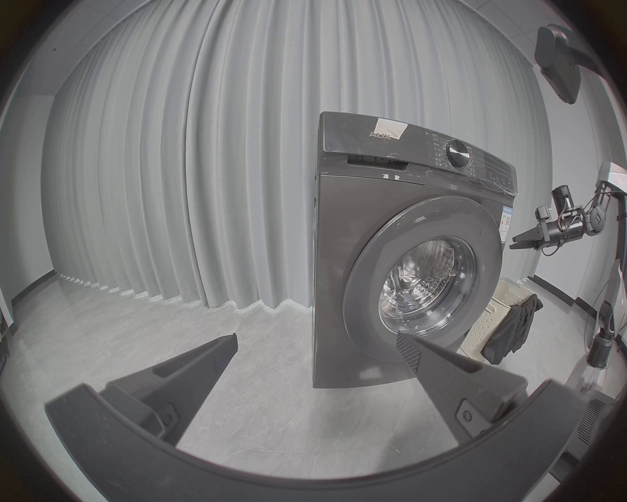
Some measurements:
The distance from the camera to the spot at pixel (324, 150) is two hundred seventy-two millimetres.
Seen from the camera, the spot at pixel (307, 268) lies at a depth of nine hundred twenty-three millimetres.
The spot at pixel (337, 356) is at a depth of four hundred sixty-two millimetres.
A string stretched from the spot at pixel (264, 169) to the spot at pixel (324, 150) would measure five hundred eighty-two millimetres.
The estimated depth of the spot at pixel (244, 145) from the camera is seven hundred forty-six millimetres.
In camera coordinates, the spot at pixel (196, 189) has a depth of seven hundred forty-four millimetres.
